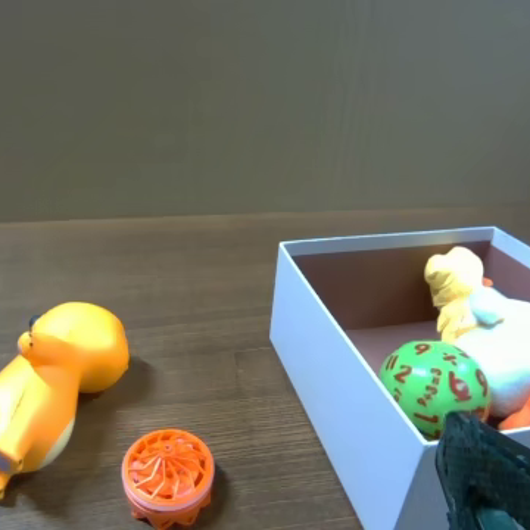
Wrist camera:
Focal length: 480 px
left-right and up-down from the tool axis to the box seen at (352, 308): right by 12 centimeters, down by 14 centimeters
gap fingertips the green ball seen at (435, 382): 23 centimeters
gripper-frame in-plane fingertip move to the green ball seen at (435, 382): right by 13 centimeters, down by 11 centimeters
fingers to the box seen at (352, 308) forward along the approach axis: 28 centimeters
